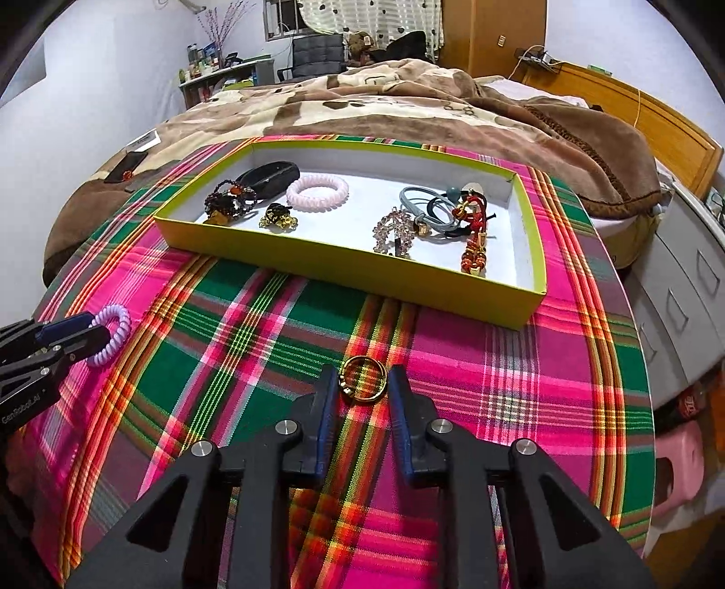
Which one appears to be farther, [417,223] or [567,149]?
[567,149]

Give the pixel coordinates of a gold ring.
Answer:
(364, 383)

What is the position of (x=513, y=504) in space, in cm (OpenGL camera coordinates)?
(4.1, -5.4, -5.1)

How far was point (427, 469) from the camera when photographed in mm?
64

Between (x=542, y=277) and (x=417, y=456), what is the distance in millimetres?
114

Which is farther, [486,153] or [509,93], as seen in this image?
[509,93]

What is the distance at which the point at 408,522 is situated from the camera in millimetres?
87

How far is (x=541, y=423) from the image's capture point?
0.354ft

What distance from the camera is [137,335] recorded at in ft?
0.472

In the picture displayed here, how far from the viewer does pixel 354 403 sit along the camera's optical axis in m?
0.122

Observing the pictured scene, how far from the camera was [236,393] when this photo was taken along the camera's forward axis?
124 mm

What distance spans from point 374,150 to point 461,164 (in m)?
0.082

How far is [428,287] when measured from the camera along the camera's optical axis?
0.140m

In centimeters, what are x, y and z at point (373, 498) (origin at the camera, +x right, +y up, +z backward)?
(0.5, -8.0, -9.4)

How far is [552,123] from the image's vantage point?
22.46 inches

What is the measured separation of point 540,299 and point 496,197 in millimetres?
143

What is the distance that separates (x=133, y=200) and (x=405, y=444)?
0.438 meters

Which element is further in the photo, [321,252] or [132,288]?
[132,288]

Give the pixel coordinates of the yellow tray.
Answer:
[345, 265]
